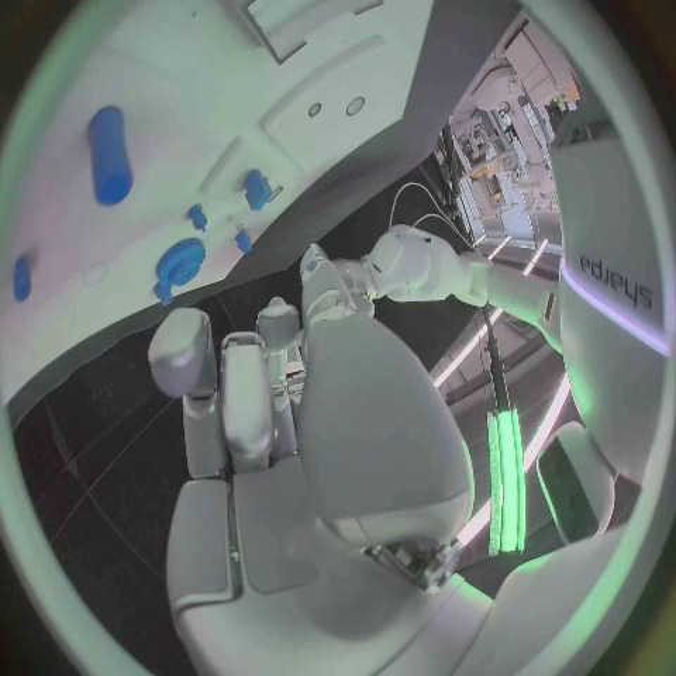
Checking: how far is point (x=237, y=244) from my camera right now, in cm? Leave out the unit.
26.6
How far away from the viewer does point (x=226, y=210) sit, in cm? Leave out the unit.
17.5
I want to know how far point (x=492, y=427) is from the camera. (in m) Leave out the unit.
0.491
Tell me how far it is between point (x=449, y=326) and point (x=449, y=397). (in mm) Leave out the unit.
2326
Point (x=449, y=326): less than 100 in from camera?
Yes.
